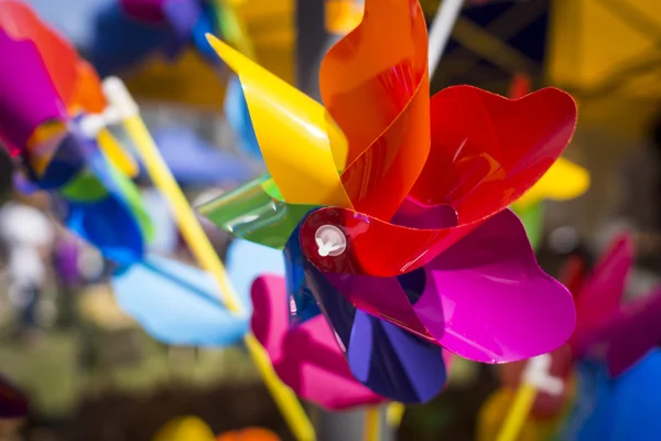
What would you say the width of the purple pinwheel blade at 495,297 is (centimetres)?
Something like 6.9 cm.
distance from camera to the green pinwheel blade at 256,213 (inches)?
Roughly 16.2 in.
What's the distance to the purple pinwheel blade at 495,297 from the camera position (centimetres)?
Looks like 40.5 cm.
